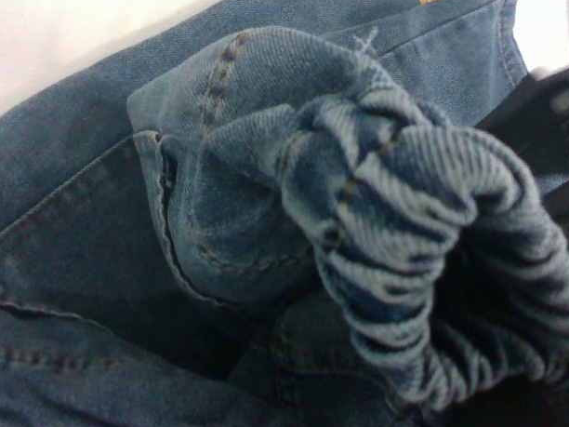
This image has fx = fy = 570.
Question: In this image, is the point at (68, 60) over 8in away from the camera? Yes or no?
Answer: yes

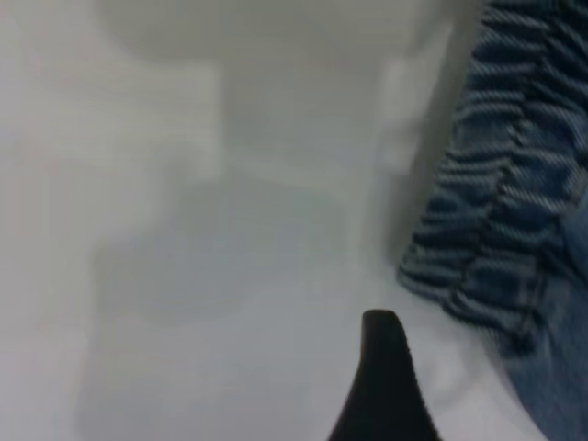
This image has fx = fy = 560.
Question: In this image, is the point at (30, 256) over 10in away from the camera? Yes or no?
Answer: no

